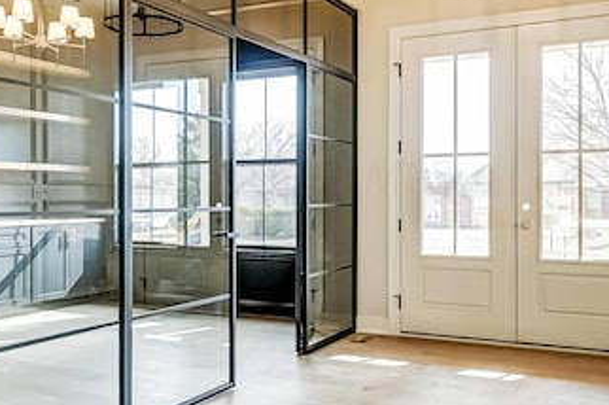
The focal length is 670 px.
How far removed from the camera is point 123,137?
10.8 feet

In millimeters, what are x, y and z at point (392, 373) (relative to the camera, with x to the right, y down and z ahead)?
(579, 1114, 4414)

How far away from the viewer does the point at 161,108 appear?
356cm

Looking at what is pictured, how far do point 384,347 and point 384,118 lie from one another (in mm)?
1850

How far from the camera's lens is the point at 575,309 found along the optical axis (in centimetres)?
492

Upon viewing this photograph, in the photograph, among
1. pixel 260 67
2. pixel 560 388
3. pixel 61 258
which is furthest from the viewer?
pixel 260 67

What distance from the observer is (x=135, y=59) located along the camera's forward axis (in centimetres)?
336

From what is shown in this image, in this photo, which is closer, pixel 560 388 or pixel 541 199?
pixel 560 388

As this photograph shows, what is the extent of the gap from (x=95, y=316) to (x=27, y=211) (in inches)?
24.6

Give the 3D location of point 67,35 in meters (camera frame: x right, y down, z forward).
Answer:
(-1.08, -0.77, 3.09)

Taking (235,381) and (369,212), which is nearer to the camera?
(235,381)

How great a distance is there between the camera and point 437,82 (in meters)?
5.36

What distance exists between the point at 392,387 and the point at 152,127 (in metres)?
2.10

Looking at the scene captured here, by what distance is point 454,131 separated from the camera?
208 inches

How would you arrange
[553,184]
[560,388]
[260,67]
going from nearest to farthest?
[560,388] → [553,184] → [260,67]

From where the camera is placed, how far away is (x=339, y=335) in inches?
216

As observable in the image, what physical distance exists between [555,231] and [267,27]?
2.58m

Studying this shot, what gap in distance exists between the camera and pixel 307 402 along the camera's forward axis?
152 inches

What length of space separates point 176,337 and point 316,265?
1.62 meters

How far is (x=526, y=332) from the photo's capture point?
16.7ft

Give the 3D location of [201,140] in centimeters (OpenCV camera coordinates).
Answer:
(-59, -36, 388)

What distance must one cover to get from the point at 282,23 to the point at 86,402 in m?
2.72

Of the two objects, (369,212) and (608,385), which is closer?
(608,385)
